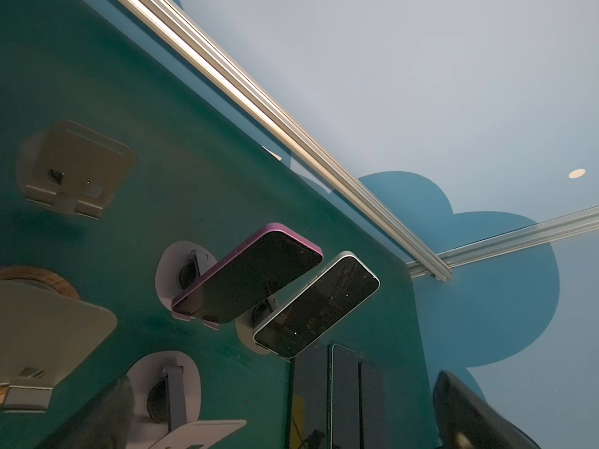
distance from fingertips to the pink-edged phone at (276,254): 0.154 m
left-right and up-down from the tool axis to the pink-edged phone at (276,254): left 0.004 m and down 0.049 m
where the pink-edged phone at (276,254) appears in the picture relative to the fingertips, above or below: above
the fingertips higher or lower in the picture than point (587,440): higher
